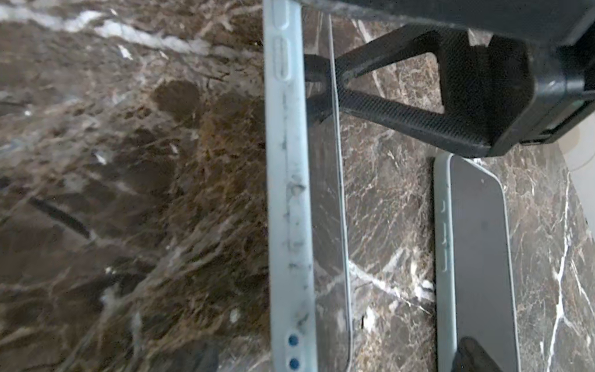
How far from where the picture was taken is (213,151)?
143mm

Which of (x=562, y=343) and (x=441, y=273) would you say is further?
(x=562, y=343)

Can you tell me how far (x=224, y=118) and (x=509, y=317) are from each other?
0.21m

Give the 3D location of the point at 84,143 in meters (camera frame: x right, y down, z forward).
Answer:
(-0.060, -0.012, 0.117)

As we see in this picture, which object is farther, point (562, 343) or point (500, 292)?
point (562, 343)

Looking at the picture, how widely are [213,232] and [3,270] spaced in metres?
0.06

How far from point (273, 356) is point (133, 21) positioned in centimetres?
10.8

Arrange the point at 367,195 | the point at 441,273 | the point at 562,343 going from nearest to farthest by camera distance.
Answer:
the point at 367,195 → the point at 441,273 → the point at 562,343

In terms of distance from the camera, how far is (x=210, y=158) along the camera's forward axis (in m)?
0.14

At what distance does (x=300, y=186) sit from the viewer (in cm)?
9.2

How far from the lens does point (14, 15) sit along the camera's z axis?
0.11 m

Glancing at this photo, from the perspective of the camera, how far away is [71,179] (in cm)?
11.4

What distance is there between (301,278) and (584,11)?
0.08 metres

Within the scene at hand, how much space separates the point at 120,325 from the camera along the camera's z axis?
11.7 cm

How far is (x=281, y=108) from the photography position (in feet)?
0.32

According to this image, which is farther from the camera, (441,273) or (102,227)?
(441,273)

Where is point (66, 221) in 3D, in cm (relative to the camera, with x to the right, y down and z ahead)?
(-6.1, 0.8, 11.2)

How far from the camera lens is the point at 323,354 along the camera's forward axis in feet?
0.30

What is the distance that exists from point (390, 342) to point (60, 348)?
131 mm

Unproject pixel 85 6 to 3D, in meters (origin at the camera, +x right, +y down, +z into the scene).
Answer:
(-0.065, -0.053, 0.122)

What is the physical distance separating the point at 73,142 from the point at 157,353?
61mm

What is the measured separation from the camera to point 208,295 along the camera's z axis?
0.440 ft

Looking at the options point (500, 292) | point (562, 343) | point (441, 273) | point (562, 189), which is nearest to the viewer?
point (441, 273)
